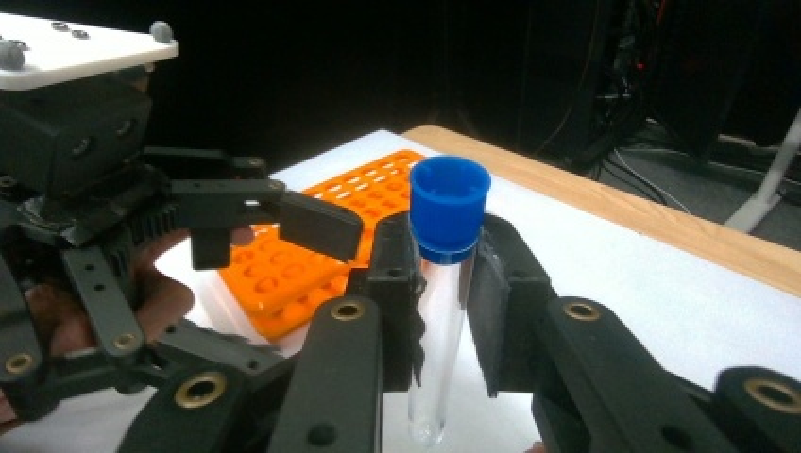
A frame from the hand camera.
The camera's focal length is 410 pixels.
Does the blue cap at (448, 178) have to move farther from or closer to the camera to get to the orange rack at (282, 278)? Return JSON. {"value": "farther"}
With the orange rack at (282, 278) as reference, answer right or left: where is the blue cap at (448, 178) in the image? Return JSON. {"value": "right"}
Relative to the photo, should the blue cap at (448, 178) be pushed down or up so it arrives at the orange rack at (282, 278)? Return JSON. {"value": "down"}
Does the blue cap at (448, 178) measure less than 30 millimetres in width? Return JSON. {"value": true}
